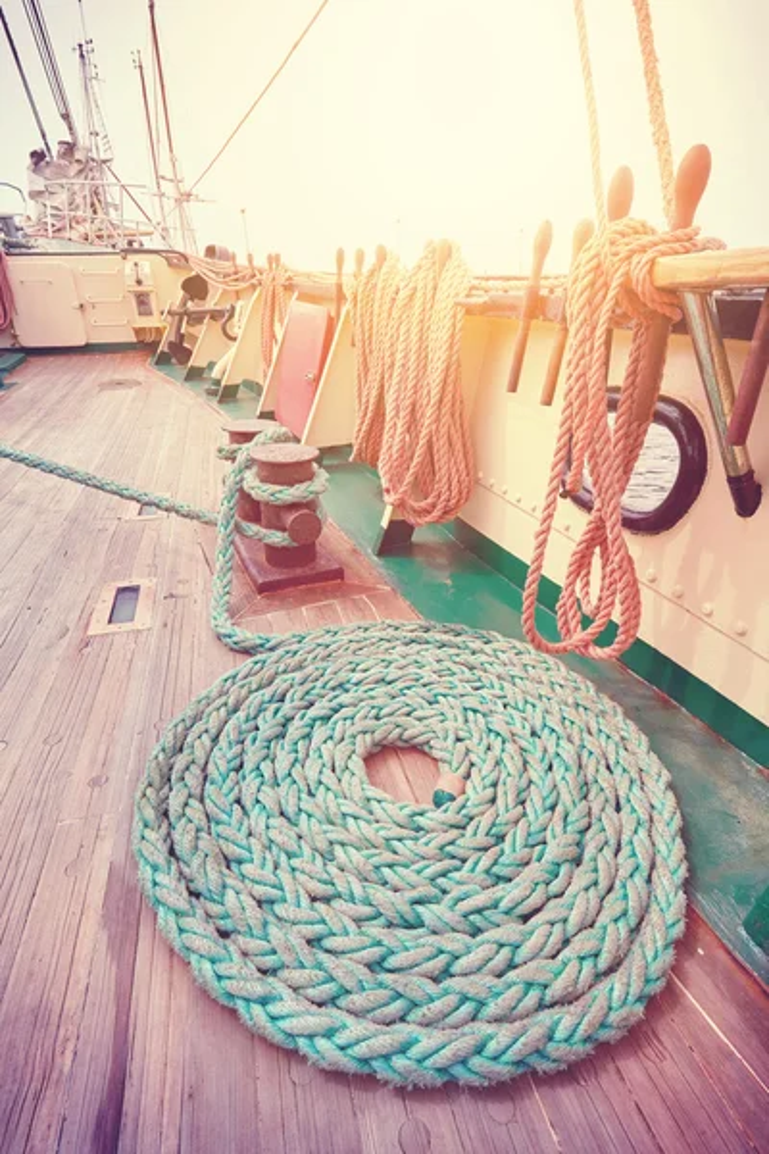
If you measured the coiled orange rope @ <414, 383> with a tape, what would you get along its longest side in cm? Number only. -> 76
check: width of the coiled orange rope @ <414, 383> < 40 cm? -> Yes.
